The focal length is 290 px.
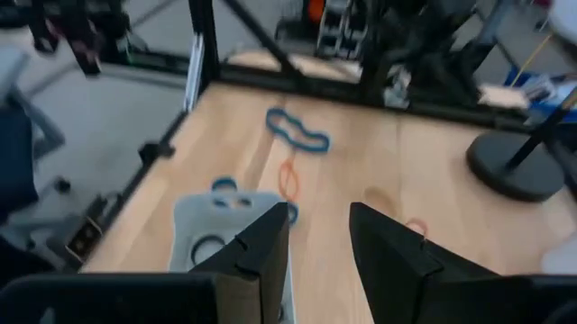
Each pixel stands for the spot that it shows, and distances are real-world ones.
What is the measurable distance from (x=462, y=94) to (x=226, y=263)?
0.441m

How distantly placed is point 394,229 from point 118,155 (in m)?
1.788

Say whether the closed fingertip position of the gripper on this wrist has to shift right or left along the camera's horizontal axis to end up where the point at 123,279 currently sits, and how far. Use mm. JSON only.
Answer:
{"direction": "left", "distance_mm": 31}

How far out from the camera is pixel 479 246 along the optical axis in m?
0.429

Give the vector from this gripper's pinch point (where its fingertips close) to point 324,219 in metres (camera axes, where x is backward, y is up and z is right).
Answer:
(-0.337, -0.066, 0.042)

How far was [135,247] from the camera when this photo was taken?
15.63 inches

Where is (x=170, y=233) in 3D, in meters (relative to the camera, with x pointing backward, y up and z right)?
(-0.413, -0.099, -0.169)

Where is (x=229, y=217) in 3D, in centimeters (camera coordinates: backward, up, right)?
(-40.0, -7.3, -8.3)

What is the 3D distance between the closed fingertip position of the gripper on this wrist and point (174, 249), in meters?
0.287

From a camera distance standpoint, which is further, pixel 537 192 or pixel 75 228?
pixel 537 192

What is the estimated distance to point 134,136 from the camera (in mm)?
1692

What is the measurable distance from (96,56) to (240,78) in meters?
0.327

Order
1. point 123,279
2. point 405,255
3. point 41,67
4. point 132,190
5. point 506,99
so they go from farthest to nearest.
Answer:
point 41,67 > point 506,99 > point 132,190 > point 405,255 > point 123,279

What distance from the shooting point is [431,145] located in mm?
574

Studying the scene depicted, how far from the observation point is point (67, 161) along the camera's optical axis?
60.13 inches

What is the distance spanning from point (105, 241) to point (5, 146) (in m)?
0.786

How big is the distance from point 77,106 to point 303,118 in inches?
73.73

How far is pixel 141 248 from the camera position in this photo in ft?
1.298

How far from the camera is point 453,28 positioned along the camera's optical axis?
1.317 feet

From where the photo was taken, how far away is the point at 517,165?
51.1 cm

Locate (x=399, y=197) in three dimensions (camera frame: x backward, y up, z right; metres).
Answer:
(-0.482, -0.055, 0.182)

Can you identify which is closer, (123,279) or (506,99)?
(123,279)

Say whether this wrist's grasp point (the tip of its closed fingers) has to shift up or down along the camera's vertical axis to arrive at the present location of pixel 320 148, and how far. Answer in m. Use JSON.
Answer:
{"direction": "up", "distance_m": 0.047}

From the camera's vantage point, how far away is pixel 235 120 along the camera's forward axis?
0.589 meters

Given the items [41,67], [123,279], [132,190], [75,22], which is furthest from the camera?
[41,67]

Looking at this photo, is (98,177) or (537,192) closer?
(537,192)

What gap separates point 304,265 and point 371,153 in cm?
25.8
